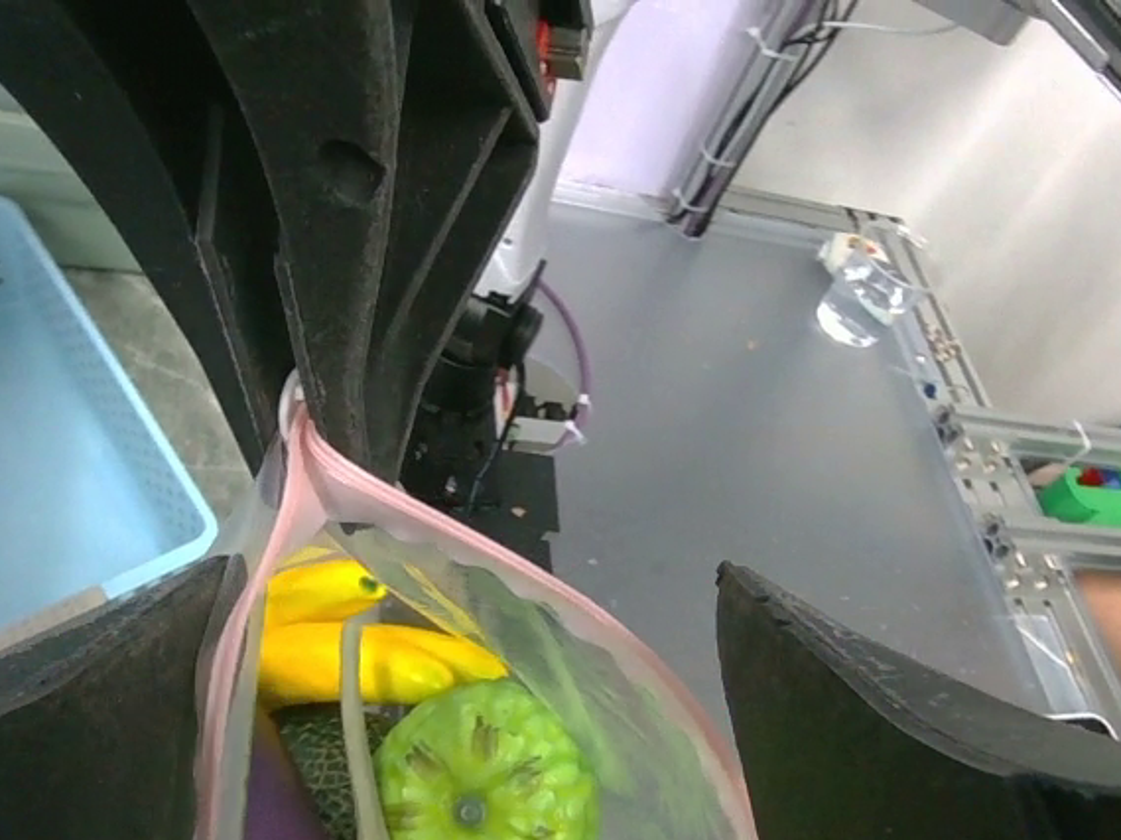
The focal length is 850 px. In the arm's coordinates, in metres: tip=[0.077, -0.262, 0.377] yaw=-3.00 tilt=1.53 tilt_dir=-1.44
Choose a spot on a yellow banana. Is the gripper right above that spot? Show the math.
Yellow banana: at (420, 661)
Spot straight below the gripper: (478, 581)
Gap right in the picture ≈ 0.006 m, ignoring height (the point only appears left of the landing spot because of the viewpoint)
Gap up in the picture ≈ 0.041 m, ignoring height (the point only appears below the landing spot because of the viewpoint)
Picture right, in the arm's axes = (cos(yaw), sin(yaw)) = (cos(-3.00), sin(-3.00)) = (-0.990, -0.141)
Picture up, in the arm's axes = (-sin(yaw), cos(yaw)) = (0.141, -0.990)
Move = gap right * picture right + gap up * picture up = 0.006 * (-0.990, -0.141) + 0.041 * (0.141, -0.990) = (0.000, -0.041) m
Goal = tip + move = (0.077, -0.262) + (0.000, -0.041) = (0.077, -0.303) m
Length of the move = sqrt(0.000^2 + (-0.041)^2) = 0.041 m
Lined up (within 0.02 m)? 0.041 >= 0.02, so no
